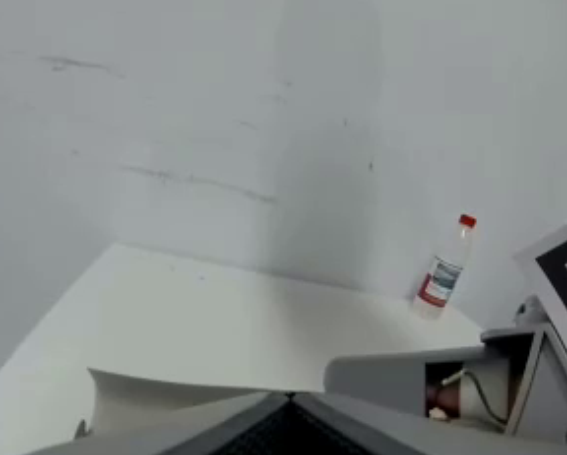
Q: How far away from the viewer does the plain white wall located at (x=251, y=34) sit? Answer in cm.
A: 46.7
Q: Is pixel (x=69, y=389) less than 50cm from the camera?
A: yes
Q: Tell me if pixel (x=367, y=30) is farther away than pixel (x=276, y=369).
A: yes
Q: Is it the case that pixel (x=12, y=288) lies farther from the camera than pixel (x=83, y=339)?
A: yes
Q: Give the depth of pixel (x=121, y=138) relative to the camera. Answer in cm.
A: 47.0
